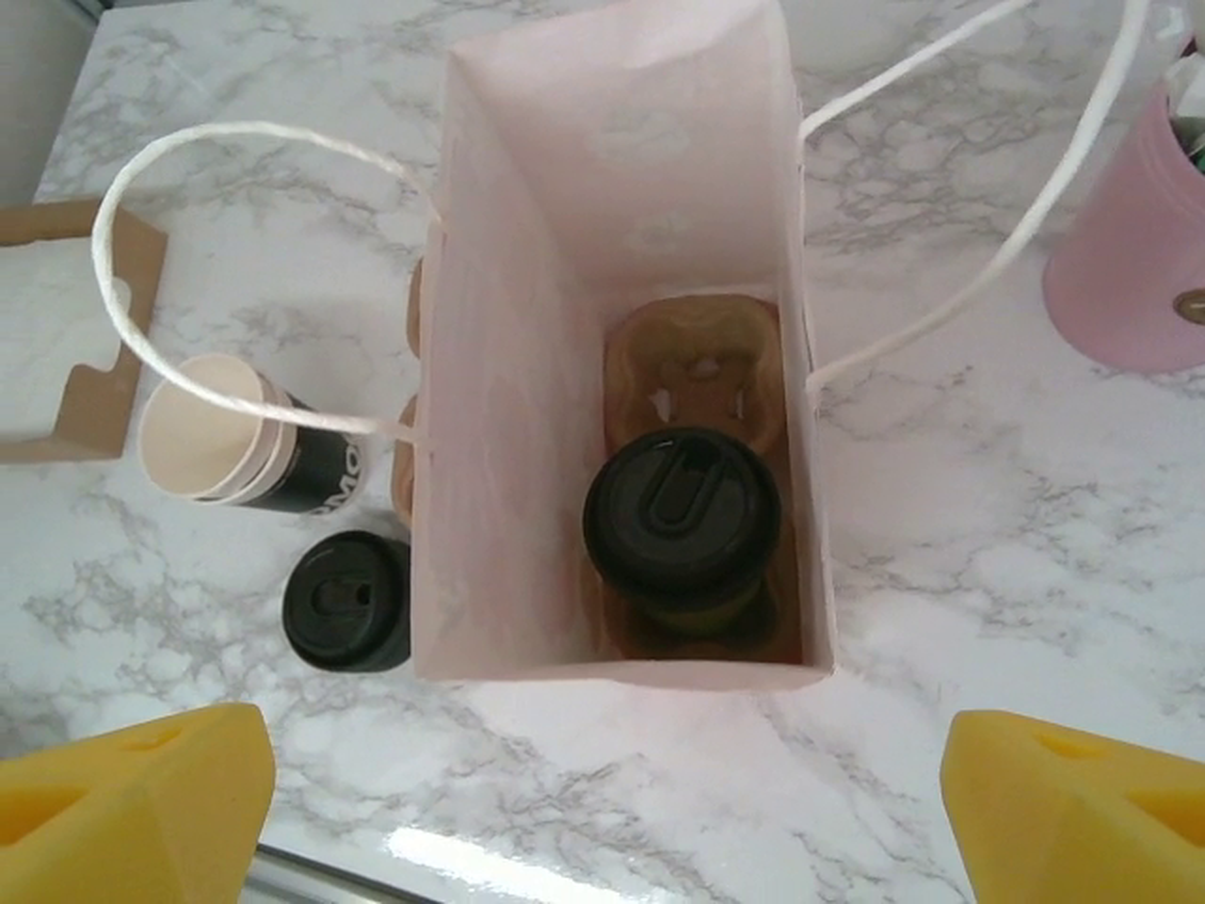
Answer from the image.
Operator: Give a pixel on the paper bag, and its distance along the optical axis in centimeters.
Robot: (622, 208), 34.4 cm
Operator: Find a brown pulp carrier and give the pixel.
Robot: (695, 368)
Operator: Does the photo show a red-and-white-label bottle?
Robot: no
Operator: Point to a takeout coffee, then give the depth in centimeters.
Robot: (684, 518), 32.0 cm
